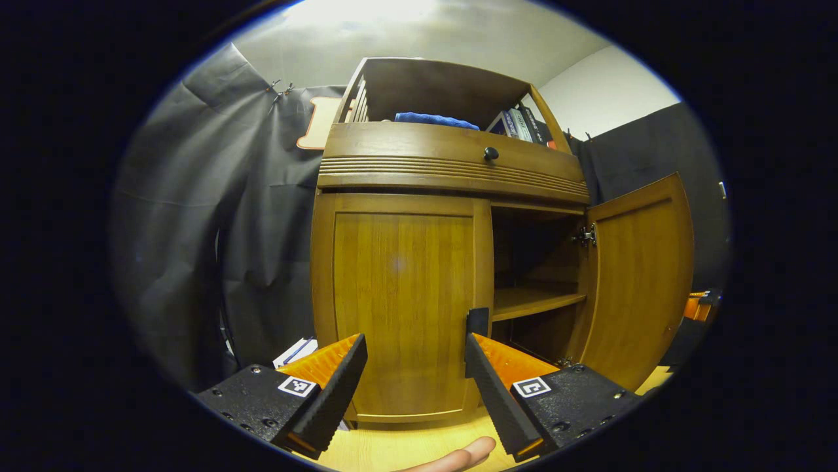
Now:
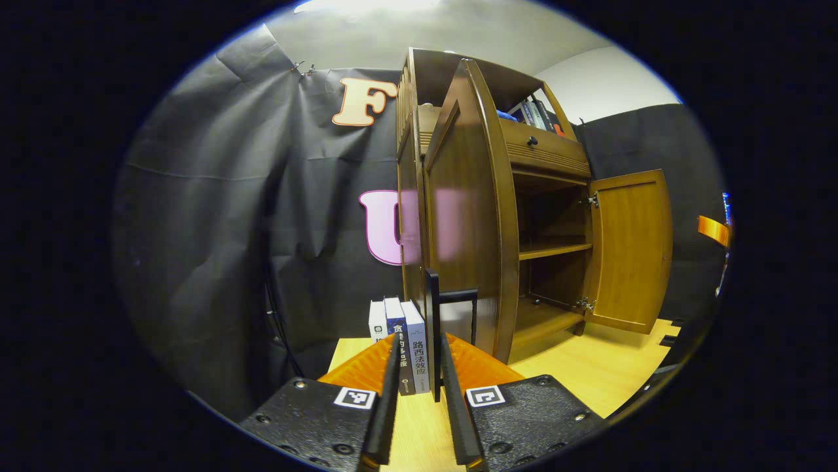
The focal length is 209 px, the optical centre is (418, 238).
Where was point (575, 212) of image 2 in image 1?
[568, 251]
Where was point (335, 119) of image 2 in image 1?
[299, 142]
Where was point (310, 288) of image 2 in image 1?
[260, 314]
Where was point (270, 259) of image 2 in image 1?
[222, 282]
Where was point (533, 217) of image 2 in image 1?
[519, 255]
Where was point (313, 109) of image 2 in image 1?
[284, 132]
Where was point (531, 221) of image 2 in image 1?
[517, 260]
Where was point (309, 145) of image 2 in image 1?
[273, 171]
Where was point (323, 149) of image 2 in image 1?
[285, 175]
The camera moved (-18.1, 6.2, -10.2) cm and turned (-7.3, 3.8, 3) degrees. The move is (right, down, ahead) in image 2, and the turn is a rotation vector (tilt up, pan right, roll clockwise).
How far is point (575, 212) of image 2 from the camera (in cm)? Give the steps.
In image 1: (568, 251)
Lens distortion: too large to triangulate
Depth by eye ≈ 54.8 cm
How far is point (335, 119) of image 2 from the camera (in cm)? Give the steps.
In image 1: (299, 142)
Lens distortion: too large to triangulate
Depth by eye ≈ 62.8 cm
